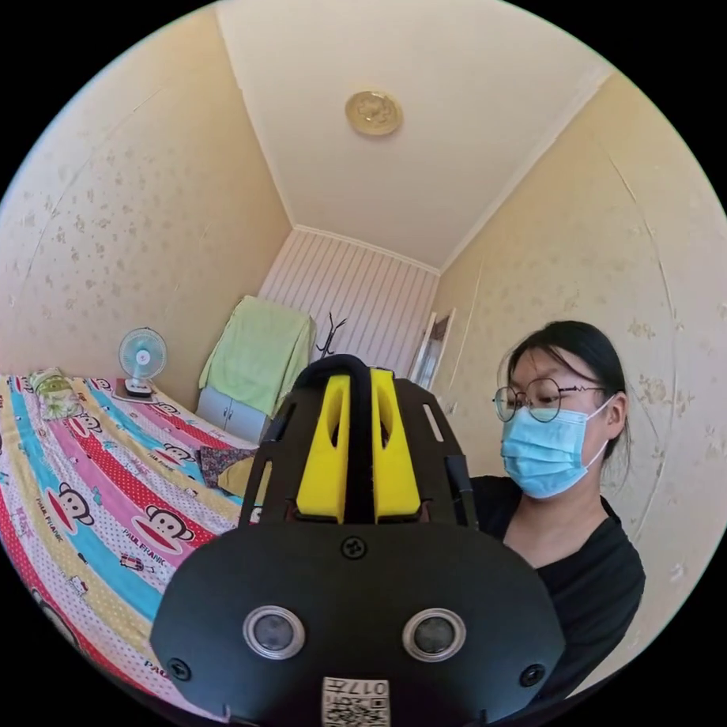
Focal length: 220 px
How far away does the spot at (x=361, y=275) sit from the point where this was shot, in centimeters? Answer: 287.8 centimeters
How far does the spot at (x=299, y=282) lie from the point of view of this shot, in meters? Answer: 2.808 meters
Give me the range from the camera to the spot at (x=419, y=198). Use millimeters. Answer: 1828 millimeters
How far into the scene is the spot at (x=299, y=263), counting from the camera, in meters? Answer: 2.844 meters
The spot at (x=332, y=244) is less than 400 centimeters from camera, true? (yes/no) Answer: Yes
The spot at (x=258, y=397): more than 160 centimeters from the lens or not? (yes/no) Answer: Yes
